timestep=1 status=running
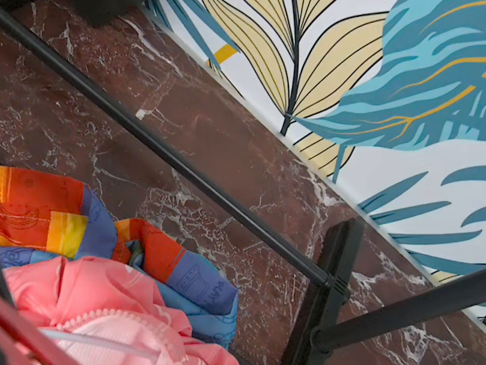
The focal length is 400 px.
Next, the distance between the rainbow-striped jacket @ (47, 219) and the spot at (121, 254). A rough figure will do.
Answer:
About 0.06 meters
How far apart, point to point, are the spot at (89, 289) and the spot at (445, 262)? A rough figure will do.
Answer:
About 0.63 meters
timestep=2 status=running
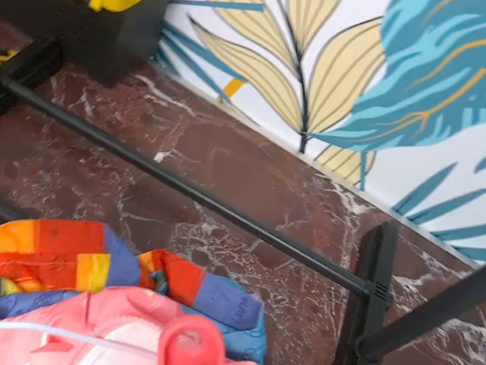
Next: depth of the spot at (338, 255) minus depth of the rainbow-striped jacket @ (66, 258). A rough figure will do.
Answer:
About 0.27 meters
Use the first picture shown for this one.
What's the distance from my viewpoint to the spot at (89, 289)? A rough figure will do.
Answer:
About 0.22 meters
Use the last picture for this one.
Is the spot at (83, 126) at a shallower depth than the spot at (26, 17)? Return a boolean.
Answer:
True
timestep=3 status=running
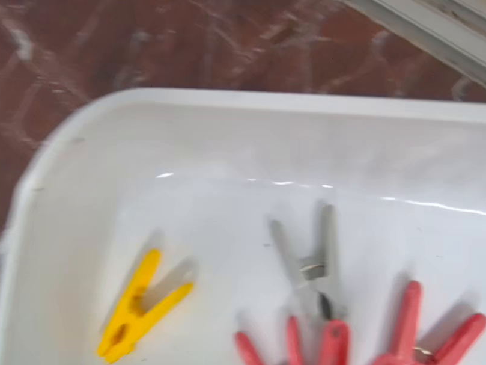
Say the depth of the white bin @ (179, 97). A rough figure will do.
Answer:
About 0.14 meters
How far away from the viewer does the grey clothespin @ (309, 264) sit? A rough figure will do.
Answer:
About 0.19 meters
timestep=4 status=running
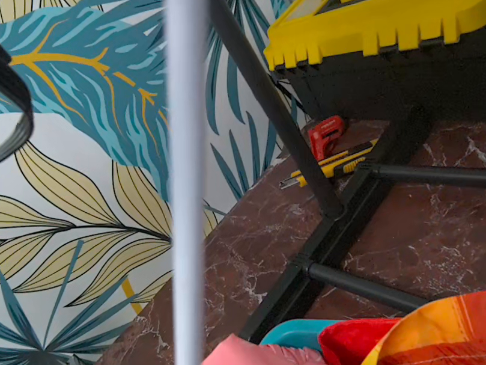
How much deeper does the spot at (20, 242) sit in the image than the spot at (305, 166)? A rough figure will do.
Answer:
About 0.11 meters
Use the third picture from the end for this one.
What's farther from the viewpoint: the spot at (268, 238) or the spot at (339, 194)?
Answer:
The spot at (339, 194)
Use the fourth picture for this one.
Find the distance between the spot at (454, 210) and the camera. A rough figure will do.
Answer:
About 0.49 meters
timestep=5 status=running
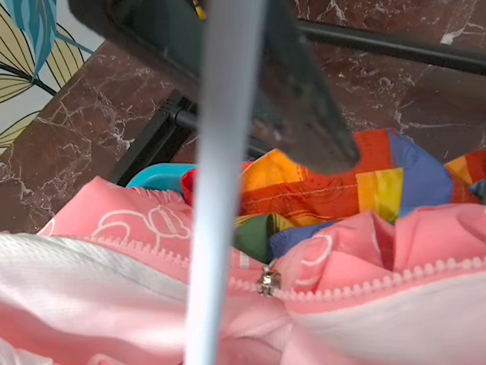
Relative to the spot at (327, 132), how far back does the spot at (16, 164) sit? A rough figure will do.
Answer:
About 0.50 meters
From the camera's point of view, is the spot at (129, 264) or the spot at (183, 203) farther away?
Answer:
The spot at (183, 203)
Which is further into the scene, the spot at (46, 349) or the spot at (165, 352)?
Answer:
The spot at (165, 352)
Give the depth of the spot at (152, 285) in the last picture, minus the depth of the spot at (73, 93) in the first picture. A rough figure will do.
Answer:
-0.34 meters
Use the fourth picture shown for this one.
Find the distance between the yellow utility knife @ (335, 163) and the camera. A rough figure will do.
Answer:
About 0.62 meters
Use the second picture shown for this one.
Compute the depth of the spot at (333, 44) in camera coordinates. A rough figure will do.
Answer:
About 0.61 meters
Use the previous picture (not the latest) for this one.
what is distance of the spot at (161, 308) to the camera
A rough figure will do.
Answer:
About 0.64 meters
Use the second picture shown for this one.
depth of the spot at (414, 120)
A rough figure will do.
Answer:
About 0.62 meters
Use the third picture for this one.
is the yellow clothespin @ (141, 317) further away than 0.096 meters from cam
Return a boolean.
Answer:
True
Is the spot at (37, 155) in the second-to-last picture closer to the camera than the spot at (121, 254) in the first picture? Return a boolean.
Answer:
False
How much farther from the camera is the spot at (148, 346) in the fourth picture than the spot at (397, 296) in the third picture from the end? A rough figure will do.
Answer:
0.41 meters
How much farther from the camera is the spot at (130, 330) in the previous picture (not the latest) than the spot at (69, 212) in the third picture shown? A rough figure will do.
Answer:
0.48 meters
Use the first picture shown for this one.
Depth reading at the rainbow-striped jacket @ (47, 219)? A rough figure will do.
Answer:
About 0.28 meters
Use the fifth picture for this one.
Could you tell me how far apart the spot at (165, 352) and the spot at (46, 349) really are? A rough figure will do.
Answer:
About 0.06 meters
